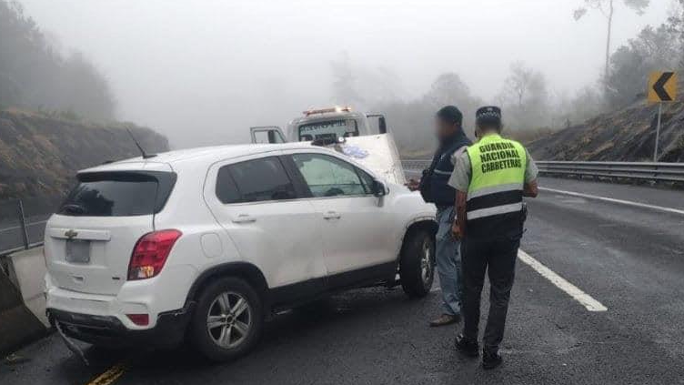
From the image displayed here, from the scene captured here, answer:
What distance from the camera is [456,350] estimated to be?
4.96 m

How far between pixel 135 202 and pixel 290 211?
4.27 ft

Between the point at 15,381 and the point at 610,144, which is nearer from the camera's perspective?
the point at 15,381

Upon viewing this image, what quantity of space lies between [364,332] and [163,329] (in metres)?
1.85

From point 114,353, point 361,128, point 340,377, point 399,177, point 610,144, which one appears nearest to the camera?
point 340,377

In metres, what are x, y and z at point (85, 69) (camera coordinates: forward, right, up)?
(59.82, -24.24, 11.59)

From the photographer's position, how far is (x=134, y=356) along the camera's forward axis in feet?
17.9

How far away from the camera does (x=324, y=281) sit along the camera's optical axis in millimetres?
5639

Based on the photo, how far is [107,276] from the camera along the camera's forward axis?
15.2 feet

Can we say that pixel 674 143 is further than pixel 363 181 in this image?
Yes

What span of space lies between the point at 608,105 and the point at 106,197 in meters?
48.6

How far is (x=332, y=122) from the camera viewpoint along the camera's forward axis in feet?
49.1

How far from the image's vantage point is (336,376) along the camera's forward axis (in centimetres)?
459

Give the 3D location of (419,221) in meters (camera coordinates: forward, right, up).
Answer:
(6.66, 0.83, -0.31)

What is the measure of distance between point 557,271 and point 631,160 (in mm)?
20295

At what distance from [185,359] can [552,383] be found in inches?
114

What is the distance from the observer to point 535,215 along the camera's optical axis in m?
13.2

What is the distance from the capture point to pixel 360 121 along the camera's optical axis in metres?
15.0

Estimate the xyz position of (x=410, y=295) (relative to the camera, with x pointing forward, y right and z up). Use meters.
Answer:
(6.69, 0.74, -1.10)

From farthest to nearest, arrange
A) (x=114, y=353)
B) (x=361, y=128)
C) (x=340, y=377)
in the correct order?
(x=361, y=128)
(x=114, y=353)
(x=340, y=377)

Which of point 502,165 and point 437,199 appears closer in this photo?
point 502,165

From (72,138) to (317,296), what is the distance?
1382 inches

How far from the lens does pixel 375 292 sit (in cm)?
716
